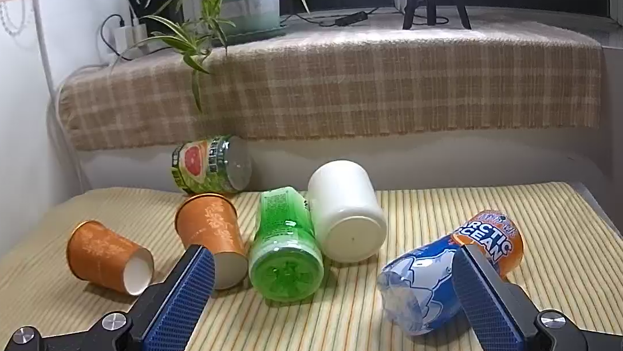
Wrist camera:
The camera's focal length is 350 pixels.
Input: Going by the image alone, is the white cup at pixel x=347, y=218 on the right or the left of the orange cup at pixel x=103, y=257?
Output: right
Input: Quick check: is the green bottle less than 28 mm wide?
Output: no
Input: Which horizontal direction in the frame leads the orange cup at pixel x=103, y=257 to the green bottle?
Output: right
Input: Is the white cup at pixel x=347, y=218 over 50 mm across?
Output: yes
